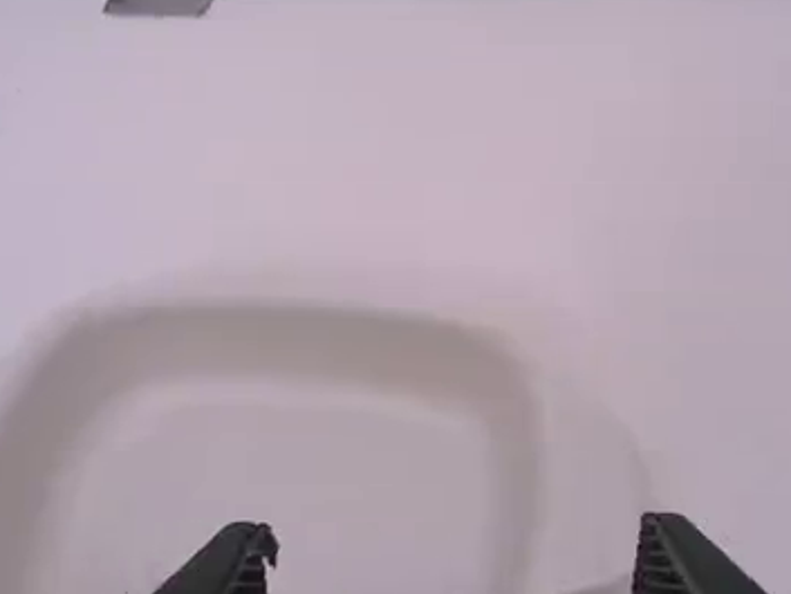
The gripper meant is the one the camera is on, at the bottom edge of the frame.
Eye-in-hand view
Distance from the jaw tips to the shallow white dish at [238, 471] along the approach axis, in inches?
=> 7.0 inches
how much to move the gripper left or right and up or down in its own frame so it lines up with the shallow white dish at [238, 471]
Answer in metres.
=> 0.079 metres left / 0.138 metres down
